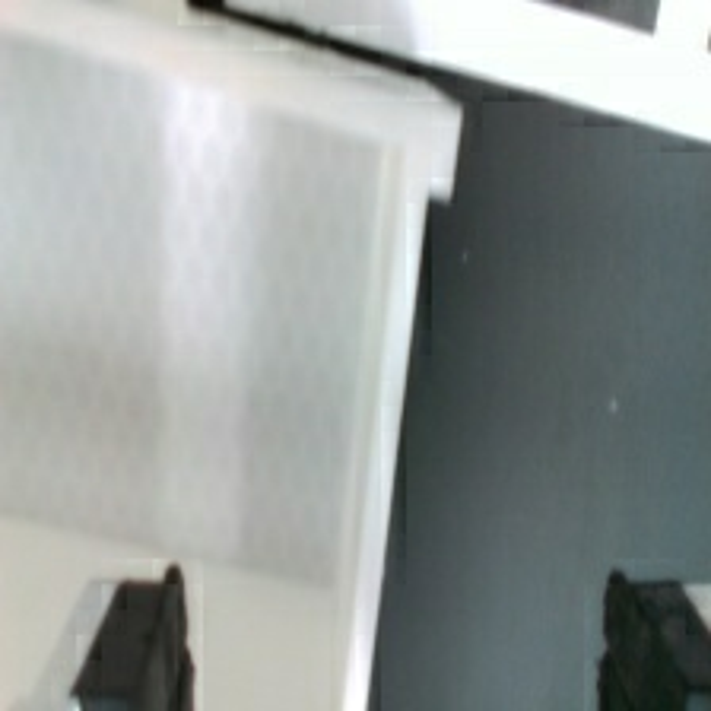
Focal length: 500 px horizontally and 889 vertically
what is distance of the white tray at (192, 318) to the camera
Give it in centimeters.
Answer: 12.9 centimeters.
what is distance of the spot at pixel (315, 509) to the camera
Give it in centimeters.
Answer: 13.9 centimeters.
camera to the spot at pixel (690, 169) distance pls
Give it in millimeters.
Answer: 126 millimeters.
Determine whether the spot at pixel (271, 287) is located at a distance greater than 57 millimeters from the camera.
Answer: Yes.
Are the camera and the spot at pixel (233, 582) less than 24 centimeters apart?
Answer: Yes.
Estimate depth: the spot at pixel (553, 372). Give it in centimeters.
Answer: 13.5 centimeters.
